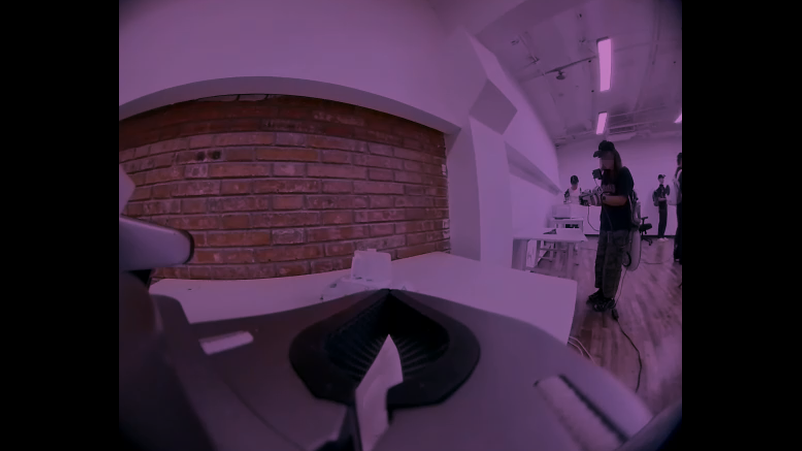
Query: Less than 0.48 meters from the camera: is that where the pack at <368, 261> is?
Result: Yes
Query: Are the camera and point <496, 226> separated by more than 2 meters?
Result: No
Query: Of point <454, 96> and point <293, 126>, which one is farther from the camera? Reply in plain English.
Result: It's point <454, 96>.
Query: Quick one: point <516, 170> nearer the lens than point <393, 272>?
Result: No
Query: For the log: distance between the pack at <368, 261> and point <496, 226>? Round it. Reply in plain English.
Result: Looks like 0.74 meters.
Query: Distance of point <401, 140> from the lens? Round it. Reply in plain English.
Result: Roughly 0.67 meters from the viewpoint.
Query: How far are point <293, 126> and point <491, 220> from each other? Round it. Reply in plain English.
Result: ~0.98 meters
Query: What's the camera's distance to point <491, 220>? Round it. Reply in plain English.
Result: Roughly 0.75 meters from the viewpoint.
